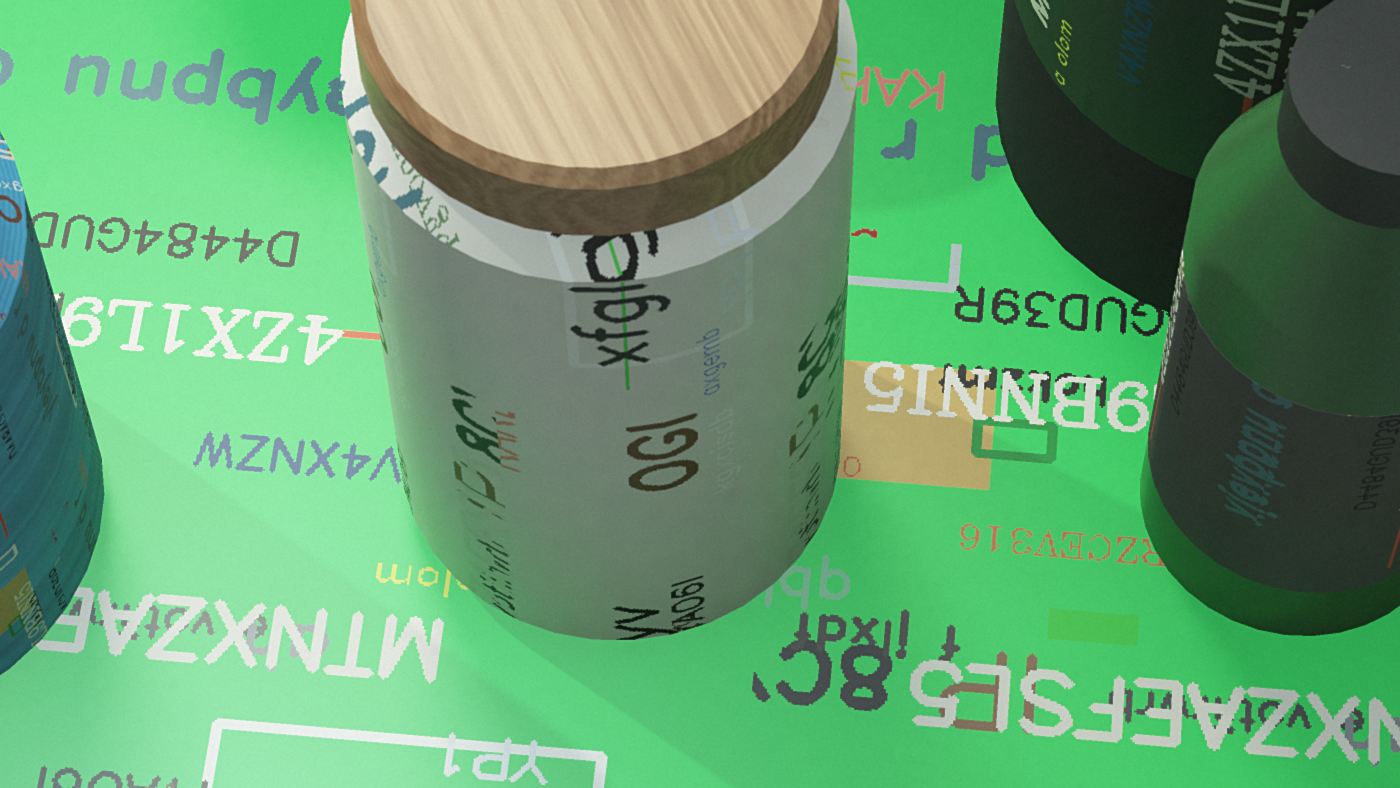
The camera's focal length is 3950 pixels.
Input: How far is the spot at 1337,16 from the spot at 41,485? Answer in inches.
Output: As the crow flies, the spot at 1337,16 to the spot at 41,485 is 7.8in.
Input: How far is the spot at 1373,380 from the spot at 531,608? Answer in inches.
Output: As the crow flies, the spot at 1373,380 to the spot at 531,608 is 5.4in.
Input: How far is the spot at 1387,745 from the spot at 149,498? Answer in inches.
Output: As the crow flies, the spot at 1387,745 to the spot at 149,498 is 7.7in.
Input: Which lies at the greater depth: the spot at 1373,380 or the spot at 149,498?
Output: Comparing how far the spot at 1373,380 and the spot at 149,498 are from the camera, the farther is the spot at 149,498.
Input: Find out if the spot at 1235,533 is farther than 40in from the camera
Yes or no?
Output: No.
